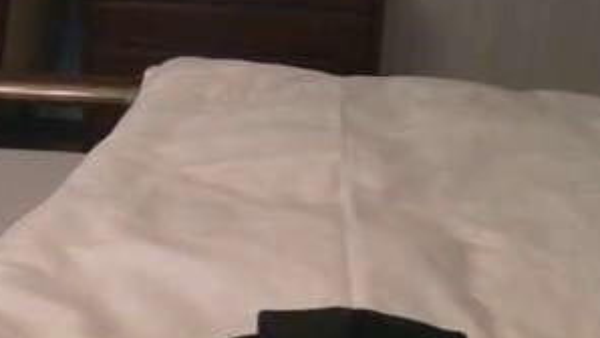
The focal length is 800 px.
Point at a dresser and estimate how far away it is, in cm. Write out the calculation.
Location: (276, 1)
Opposite edges: (80, 5), (382, 10)
Apparent size = √((382 - 80)² + (10 - 5)²) = 302 px
True size ≈ 109.3 cm
Depth = focal length · true size / apparent size = 800 · 109.3 / 302 = 289.5 cm
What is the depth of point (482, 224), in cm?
68.7
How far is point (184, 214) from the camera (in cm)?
67.5
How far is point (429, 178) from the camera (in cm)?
81.9
